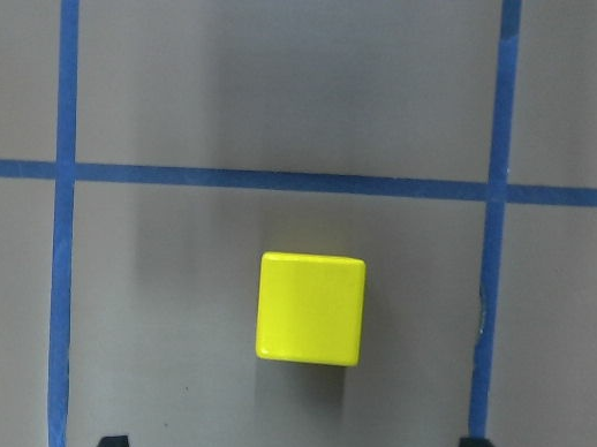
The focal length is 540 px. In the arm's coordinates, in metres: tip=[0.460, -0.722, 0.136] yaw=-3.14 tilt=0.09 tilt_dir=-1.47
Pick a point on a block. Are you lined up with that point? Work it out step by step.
Block: pixel (310, 294)
Spot straight below the gripper: (275, 333)
Error right in the picture ≈ 0.016 m
Error up in the picture ≈ 0.019 m
Picture right, in the arm's axes = (cos(yaw), sin(yaw)) = (cos(-3.14), sin(-3.14)) = (-1.000, -0.002)
Picture up, in the arm's axes = (-sin(yaw), cos(yaw)) = (0.002, -1.000)
Move = error right * picture right + error up * picture up = 0.016 * (-1.000, -0.002) + 0.019 * (0.002, -1.000) = (-0.016, -0.019) m
New position = tip + move = (0.460, -0.722) + (-0.016, -0.019) = (0.444, -0.741) m
Distance to move = sqrt((-0.016)^2 + (-0.019)^2) = 0.025 m
Lined up (within 0.02 m)? 0.025 >= 0.02, so no
